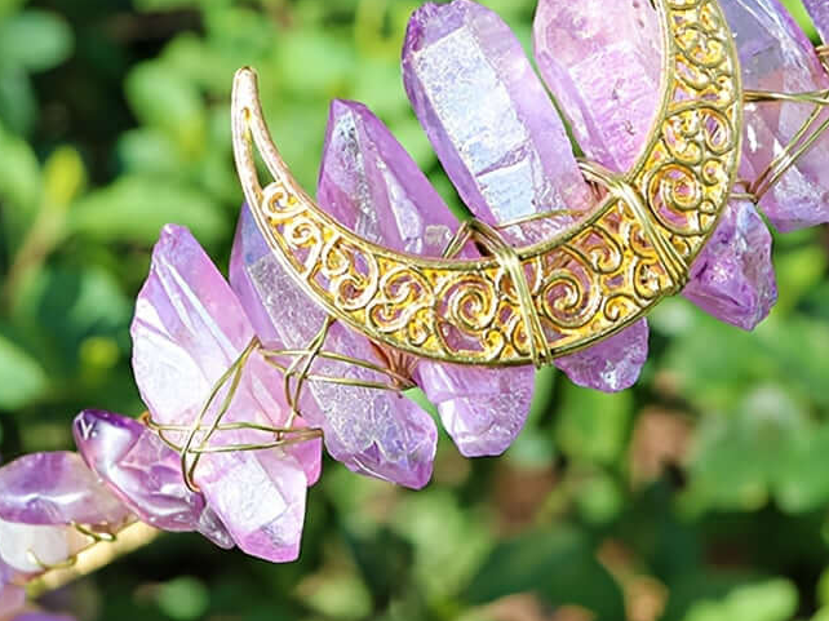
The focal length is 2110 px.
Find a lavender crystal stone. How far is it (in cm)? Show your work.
Position in the image: (502, 149)
Opposite edges: (433, 5), (626, 385)
Span in the image = √((626 − 433)² + (385 − 5)²) = 426 px
Physical span ≈ 4.2 cm
Depth = focal length × physical span / span in the image = 2110 × 4.2 / 426 = 20.8 cm
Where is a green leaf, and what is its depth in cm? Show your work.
Position in the image: (145, 211)
Opposite edges: (69, 212), (222, 211)
Span in the image = √((222 − 69)² + (212 − 211)²) = 153 px
Physical span ≈ 2.4 cm
Depth = focal length × physical span / span in the image = 2110 × 2.4 / 153 = 33.1 cm
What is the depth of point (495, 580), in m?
0.33
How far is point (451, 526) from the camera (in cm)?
41.7
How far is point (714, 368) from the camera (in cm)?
33.9
